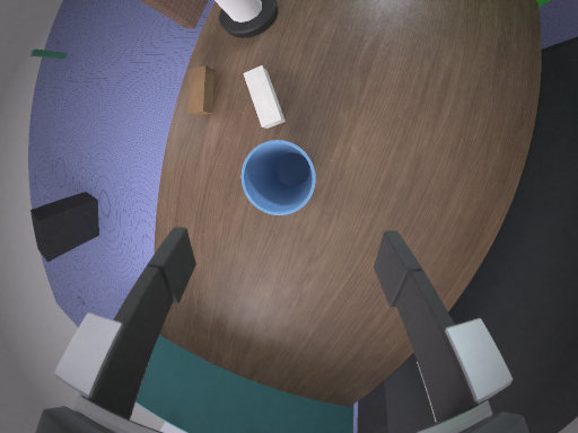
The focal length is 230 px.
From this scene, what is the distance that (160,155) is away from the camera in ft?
4.417

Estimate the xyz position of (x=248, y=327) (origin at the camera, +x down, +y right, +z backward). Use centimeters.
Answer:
(22.6, -8.2, -41.9)

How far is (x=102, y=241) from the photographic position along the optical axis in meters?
1.762

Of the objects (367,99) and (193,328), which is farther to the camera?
(193,328)

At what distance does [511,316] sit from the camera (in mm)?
265

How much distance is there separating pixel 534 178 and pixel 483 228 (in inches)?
10.39

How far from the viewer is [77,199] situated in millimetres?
1455

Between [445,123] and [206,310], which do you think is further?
[206,310]

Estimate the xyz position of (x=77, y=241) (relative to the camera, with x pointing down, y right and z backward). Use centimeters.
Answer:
(23.6, -196.6, -144.8)

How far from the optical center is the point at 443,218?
288 millimetres

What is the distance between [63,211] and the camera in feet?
4.019

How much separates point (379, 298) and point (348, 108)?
0.301 meters

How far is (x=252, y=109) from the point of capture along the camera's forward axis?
296 mm

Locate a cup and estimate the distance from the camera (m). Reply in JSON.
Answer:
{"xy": [278, 177], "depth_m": 0.312}

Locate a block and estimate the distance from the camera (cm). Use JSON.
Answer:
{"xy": [264, 97], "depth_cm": 26.4}

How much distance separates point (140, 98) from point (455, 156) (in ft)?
5.984

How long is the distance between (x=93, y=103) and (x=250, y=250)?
7.408 ft

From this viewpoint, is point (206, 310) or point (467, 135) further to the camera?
point (206, 310)

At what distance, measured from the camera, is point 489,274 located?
0.382 metres
